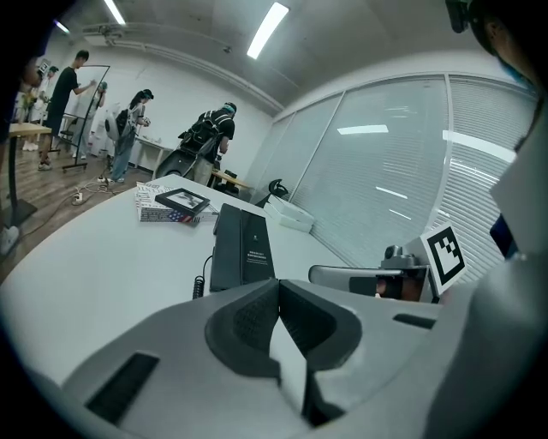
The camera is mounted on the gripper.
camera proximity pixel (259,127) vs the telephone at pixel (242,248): the telephone at pixel (242,248)
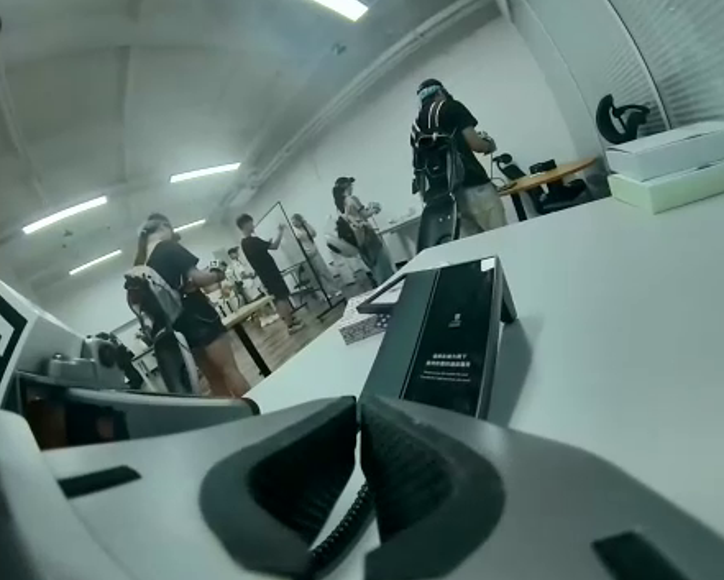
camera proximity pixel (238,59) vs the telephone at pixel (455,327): the telephone at pixel (455,327)
